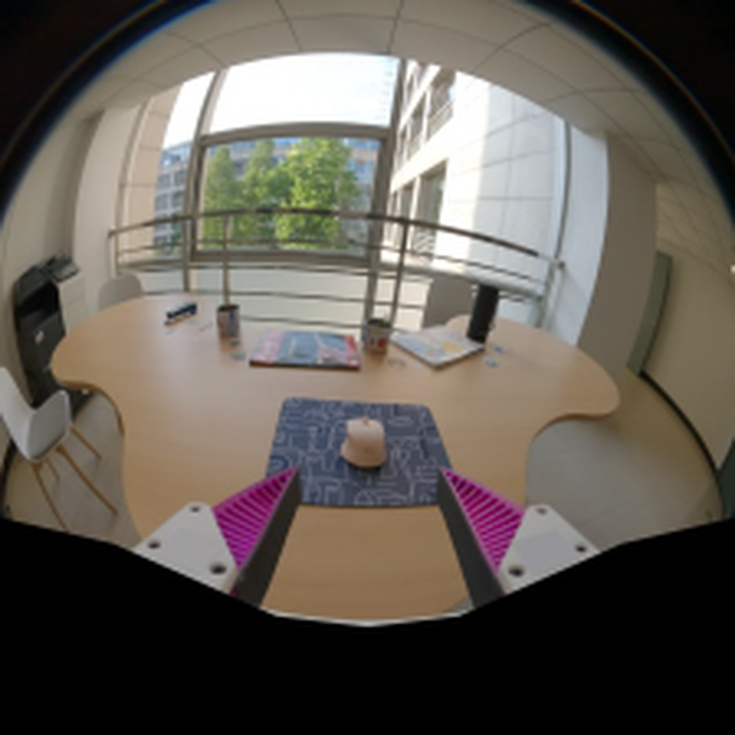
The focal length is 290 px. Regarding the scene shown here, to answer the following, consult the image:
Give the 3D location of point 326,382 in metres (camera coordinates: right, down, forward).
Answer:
(-0.095, 0.036, 0.653)

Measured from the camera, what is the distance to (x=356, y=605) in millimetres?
244

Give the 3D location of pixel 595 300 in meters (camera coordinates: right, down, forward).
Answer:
(1.743, -0.508, 1.627)

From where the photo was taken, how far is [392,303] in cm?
212.1

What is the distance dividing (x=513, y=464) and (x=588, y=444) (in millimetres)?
281

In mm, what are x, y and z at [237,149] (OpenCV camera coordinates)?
(-1005, -1677, 1542)

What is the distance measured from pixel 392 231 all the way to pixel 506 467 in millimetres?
1905

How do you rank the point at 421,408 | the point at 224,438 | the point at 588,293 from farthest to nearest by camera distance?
the point at 588,293
the point at 421,408
the point at 224,438

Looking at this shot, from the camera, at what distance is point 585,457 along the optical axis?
0.49 m

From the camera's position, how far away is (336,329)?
7.465 feet

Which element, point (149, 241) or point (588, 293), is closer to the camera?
point (588, 293)

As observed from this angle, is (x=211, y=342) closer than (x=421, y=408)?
No

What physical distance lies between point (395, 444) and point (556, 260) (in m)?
2.31

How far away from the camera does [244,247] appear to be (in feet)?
6.34

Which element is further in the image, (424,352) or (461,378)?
(424,352)

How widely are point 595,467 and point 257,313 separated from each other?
229.6 centimetres

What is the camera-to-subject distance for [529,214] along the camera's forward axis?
228.4cm

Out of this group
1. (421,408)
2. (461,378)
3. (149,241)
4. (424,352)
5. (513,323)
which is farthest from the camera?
(149,241)

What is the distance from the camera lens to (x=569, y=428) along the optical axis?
0.59 meters

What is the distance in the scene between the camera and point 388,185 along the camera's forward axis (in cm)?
174.9

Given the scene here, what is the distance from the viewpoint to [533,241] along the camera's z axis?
2.28 m

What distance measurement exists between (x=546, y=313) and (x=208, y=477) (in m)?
2.67

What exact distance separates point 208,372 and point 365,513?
1.627 feet
